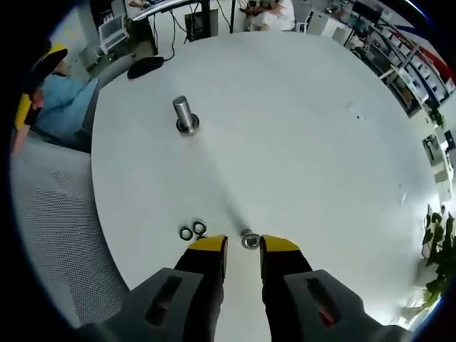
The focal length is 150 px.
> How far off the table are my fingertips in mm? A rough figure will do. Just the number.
68
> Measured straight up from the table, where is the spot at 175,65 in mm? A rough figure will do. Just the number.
0
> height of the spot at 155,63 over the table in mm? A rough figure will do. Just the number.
17
